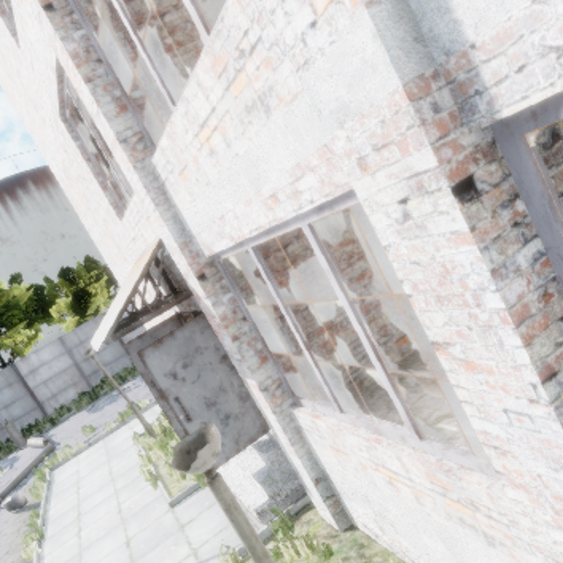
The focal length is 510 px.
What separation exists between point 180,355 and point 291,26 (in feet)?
19.0

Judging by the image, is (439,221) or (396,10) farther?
(439,221)

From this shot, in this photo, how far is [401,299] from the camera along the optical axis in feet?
26.6

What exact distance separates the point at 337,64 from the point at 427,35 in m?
0.38

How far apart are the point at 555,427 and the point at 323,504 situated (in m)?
5.13

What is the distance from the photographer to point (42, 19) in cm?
605

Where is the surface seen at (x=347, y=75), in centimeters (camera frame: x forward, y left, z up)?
(227, -27, 87)

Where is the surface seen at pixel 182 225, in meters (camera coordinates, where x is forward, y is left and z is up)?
(6.23, 1.24, 0.67)

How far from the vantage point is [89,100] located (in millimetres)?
6134

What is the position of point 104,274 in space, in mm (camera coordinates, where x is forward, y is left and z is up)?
(37052, 13276, 393)

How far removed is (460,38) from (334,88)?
576 millimetres

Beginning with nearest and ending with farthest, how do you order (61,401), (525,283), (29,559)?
(525,283) → (29,559) → (61,401)

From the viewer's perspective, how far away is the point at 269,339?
656 cm

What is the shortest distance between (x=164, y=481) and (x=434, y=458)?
8.91 metres

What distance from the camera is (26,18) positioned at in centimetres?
759

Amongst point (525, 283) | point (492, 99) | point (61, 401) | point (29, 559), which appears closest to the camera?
point (492, 99)

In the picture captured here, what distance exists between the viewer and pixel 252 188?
4.11 m

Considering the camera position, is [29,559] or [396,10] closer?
[396,10]

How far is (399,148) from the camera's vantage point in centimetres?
223

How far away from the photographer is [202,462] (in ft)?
8.47

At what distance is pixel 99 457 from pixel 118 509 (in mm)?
5183

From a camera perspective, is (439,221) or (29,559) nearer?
(439,221)

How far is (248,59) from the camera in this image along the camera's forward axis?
127 inches
